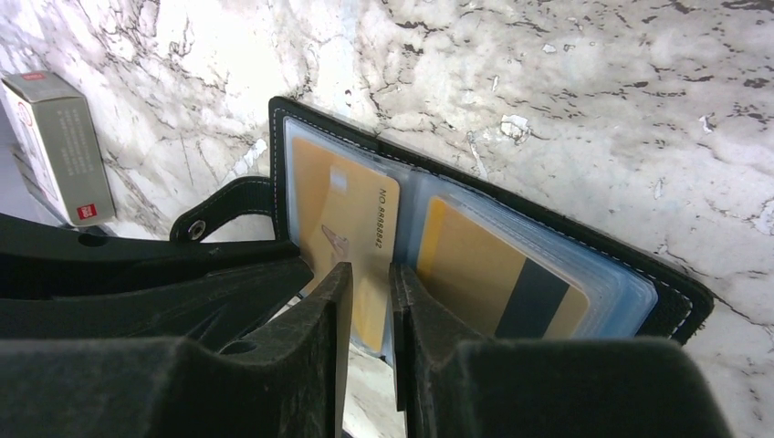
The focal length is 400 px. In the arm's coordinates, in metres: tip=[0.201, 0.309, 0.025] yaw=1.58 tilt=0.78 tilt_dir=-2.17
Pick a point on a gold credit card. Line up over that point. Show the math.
Gold credit card: pixel (351, 219)
Spot straight below the gripper: (380, 264)
Gap right in the image ~ -0.014 m
Gap up in the image ~ 0.015 m
Image right, in the arm's axes = (cos(yaw), sin(yaw)) = (cos(1.58), sin(1.58)) = (-0.009, 1.000)
Image up, in the arm's axes = (-sin(yaw), cos(yaw)) = (-1.000, -0.009)
Move = gap right * image right + gap up * image up = -0.014 * (-0.009, 1.000) + 0.015 * (-1.000, -0.009) = (-0.015, -0.014) m
New position = tip + move = (0.201, 0.309) + (-0.015, -0.014) = (0.186, 0.295) m
Length of the move = sqrt((-0.015)**2 + (-0.014)**2) = 0.021 m
Lined up before moving (within 0.02 m)? 0.021 >= 0.02, so no
